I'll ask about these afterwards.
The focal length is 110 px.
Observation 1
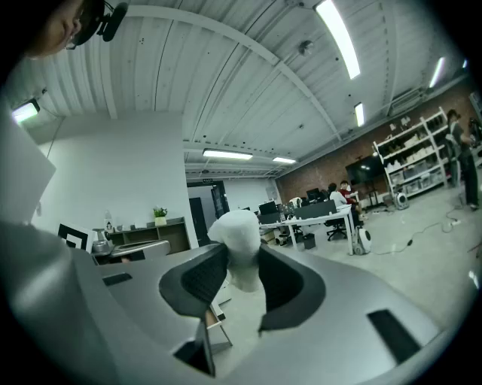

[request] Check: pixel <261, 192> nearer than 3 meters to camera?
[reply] no
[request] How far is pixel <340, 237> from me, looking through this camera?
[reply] 2.02 meters
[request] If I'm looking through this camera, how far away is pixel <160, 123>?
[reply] 1.21 meters
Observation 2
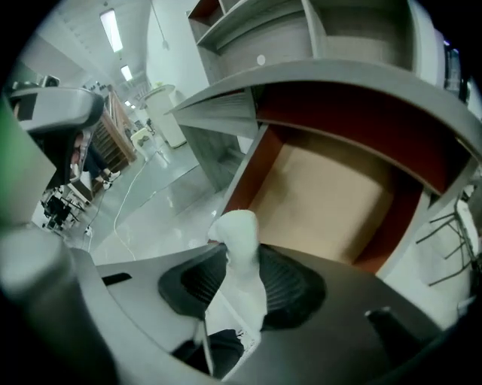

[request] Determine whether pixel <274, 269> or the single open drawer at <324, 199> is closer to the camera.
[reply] pixel <274, 269>
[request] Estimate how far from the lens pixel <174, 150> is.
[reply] 1.17 meters
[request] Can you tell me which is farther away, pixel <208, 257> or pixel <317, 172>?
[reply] pixel <317, 172>
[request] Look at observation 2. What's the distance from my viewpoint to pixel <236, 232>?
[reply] 0.10 meters
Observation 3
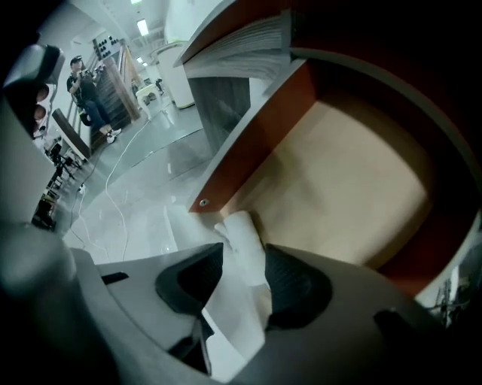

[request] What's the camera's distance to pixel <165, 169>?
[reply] 0.74 meters
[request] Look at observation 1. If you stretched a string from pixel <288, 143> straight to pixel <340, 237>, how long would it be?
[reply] 2.94 meters
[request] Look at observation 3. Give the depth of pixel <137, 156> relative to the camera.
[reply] 0.63 meters
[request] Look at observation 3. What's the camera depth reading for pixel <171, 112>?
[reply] 1.01 meters
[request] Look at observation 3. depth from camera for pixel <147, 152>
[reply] 0.63 meters
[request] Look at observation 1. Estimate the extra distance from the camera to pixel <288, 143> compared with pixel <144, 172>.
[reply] 2.28 meters
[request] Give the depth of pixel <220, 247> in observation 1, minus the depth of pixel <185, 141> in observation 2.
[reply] -1.15 meters
